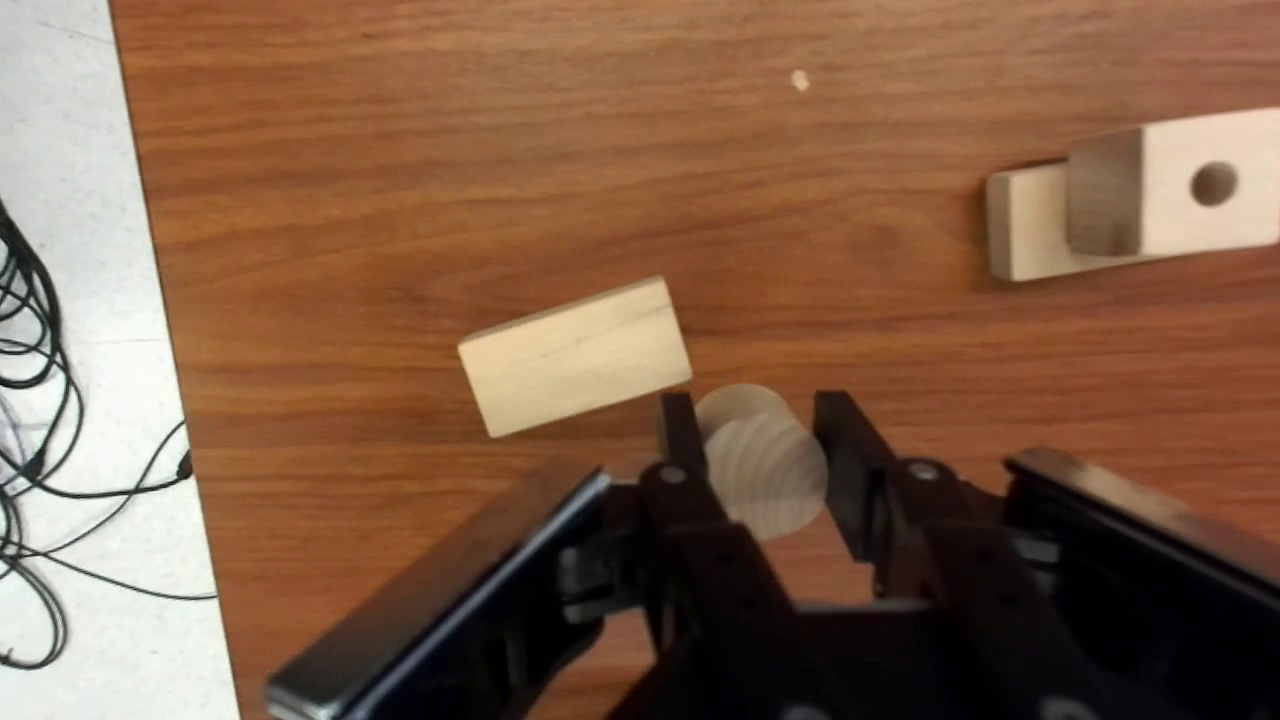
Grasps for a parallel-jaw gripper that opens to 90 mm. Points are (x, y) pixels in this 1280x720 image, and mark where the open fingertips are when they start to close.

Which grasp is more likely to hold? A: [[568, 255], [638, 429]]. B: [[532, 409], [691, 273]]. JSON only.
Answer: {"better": "A", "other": "finger_hits_object"}

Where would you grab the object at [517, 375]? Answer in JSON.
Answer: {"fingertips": [[553, 268], [608, 432]]}

